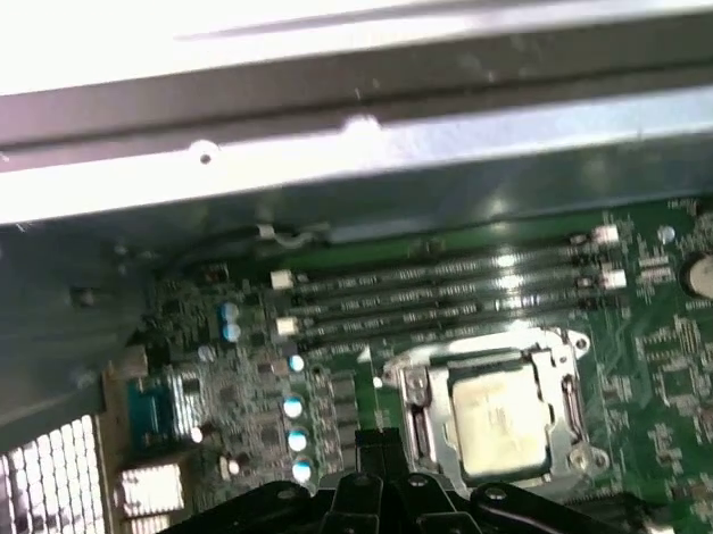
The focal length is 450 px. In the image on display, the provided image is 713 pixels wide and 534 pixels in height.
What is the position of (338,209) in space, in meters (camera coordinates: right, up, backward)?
(-0.006, 0.020, -0.160)

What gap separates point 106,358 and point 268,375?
0.245 feet

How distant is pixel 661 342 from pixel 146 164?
241 millimetres

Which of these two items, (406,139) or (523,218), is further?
(523,218)

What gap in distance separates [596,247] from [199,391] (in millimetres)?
194

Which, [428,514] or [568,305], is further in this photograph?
[568,305]

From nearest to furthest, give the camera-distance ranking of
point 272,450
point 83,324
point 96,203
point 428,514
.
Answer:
point 96,203, point 428,514, point 83,324, point 272,450

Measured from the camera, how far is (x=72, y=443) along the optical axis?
0.506 feet

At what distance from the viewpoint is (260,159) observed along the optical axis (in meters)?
0.07

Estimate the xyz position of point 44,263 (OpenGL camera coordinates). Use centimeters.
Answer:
(-7.6, 0.1, -10.9)

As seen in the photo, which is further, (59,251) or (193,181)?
(59,251)

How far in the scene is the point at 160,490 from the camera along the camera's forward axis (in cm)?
17.5

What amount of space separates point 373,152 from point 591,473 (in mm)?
212

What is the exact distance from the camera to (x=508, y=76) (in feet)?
0.22

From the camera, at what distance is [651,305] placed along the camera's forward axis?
0.718 feet

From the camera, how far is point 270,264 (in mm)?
212

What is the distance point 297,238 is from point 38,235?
0.329 ft

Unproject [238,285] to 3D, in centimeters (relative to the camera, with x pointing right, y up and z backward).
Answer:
(-5.6, -0.9, -21.1)

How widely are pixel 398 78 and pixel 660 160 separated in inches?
4.34

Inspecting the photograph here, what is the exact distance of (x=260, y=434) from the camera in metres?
0.21

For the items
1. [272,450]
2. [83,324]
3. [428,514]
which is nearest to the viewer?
[428,514]

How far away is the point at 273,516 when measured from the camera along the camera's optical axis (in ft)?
0.32

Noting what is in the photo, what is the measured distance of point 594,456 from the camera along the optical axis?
0.21 metres
